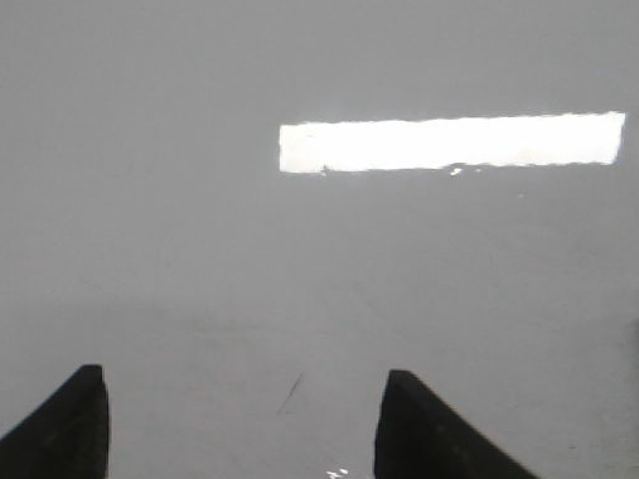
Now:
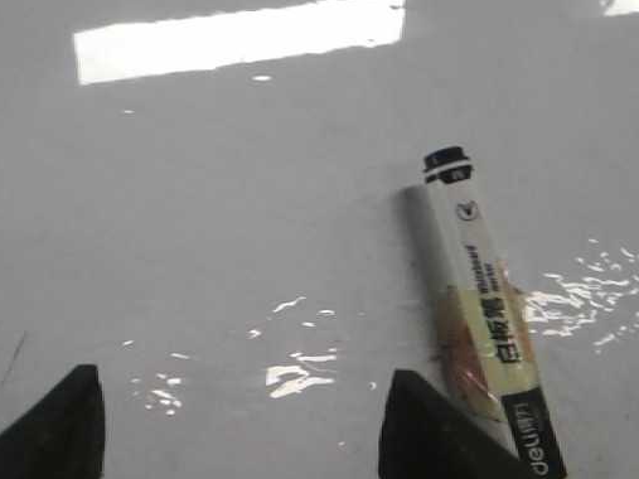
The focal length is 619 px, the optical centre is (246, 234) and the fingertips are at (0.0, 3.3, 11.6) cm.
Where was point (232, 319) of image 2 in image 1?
[474, 402]
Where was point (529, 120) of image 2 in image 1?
out of view
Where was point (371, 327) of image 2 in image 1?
[609, 442]
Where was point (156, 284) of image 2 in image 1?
[412, 355]
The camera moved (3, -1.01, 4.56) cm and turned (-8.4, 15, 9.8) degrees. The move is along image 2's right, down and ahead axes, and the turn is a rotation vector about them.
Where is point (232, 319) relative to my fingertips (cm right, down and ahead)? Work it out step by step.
Match in image 1: (474, 402)
Lens distortion: small
Without the rotation = (474, 402) rotated by (8.4, -15, -9.8) degrees = (315, 276)
Parallax in x = 315 - 232 = 83 px
Pixels from centre = 315 - 246 = 69 px
Depth = (focal length · move right - pixels from centre · move ahead) / parallax = (619 · 3 - 69 · 4.56) / 83 = (1857 - 314.64) / 83 = 1542.36 / 83 = 18.6 cm
Right of the camera = (x - centre x) · depth / focal length = (232 - 246) · 18.6 / 619 = -0.4 cm
Down from the camera = (y - centre y) · depth / focal length = (319 - 234) · 18.6 / 619 = 2.6 cm
Offset = (right, down, depth) - fingertips = (-0.4, 2.6, 18.6) - (0.0, 3.3, 11.6) = (-0.4, -0.7, 7.0) cm
Would the fingertips close on that exact spot? no
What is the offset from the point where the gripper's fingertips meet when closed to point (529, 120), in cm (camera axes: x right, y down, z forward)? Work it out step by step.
Match in image 1: out of view, so can't triangulate
Depth by eye ≈ 22.5 cm
Right of the camera = (x - centre x) · depth / focal length = (529 - 246) · 22.5 / 619 = 10.3 cm
Down from the camera = (y - centre y) · depth / focal length = (120 - 234) · 22.5 / 619 = -4.1 cm
Offset = (right, down, depth) - fingertips = (10.3, -4.1, 22.5) - (0.0, 3.3, 11.6) = (10.3, -7.4, 10.9) cm
Would the fingertips close on that exact spot? no
